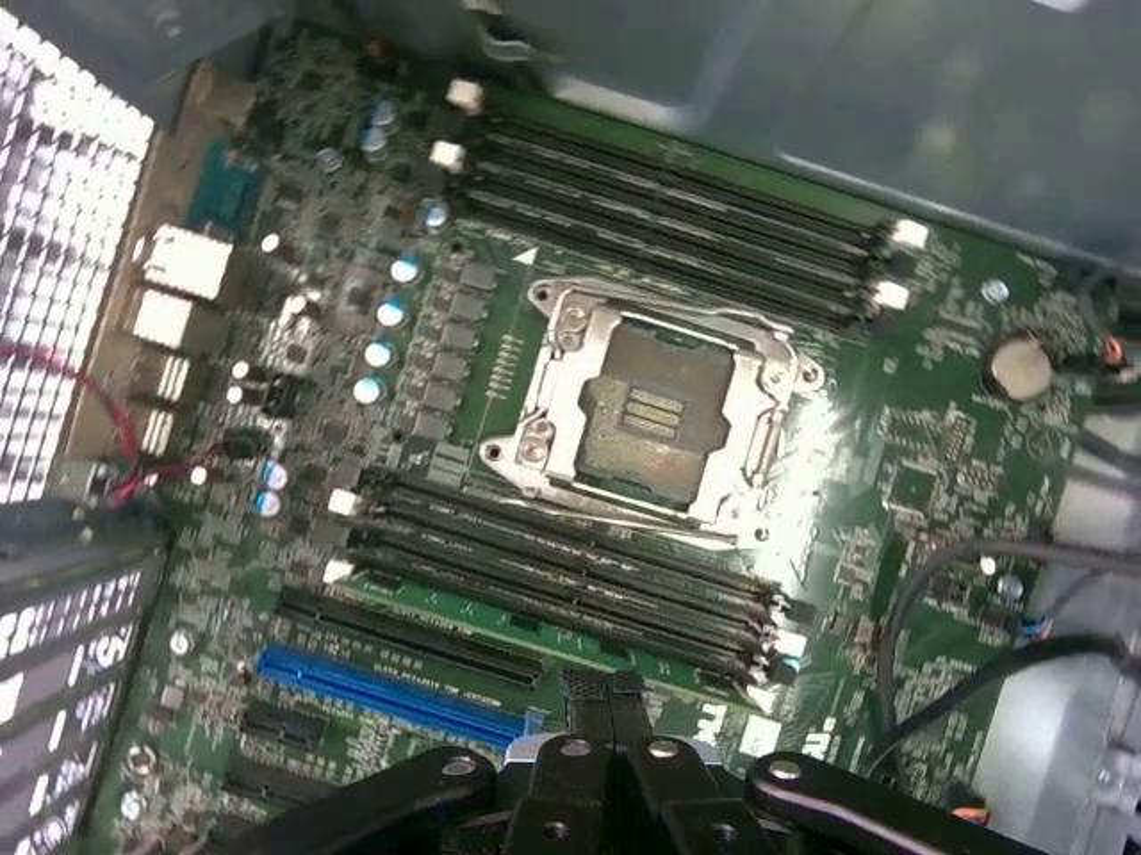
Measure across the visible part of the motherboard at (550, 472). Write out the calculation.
Physical span ≈ 29.4 cm
Edges: (197, 440), (1051, 519)
Apparent span = √((1051 - 197)² + (519 - 440)²) = 858 px
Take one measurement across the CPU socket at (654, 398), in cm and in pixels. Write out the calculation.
Physical span ≈ 7.7 cm
Edges: (628, 525), (675, 302)
Apparent span = √((675 - 628)² + (525 - 302)²) = 228 px
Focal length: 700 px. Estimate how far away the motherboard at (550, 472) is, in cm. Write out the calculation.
Depth = focal length × physical span / apparent span = 700 × 29.4 / 858 = 24.0 cm
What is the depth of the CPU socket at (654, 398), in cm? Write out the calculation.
Depth = focal length × physical span / apparent span = 700 × 7.7 / 228 = 23.6 cm
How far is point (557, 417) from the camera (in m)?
0.23
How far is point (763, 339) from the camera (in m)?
0.24
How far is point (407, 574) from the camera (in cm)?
23.5
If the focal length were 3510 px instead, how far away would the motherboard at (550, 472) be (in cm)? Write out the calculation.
Depth = focal length × physical span / apparent span = 3510 × 29.4 / 858 = 120.3 cm
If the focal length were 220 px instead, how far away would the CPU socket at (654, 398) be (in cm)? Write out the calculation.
Depth = focal length × physical span / apparent span = 220 × 7.7 / 228 = 7.4 cm
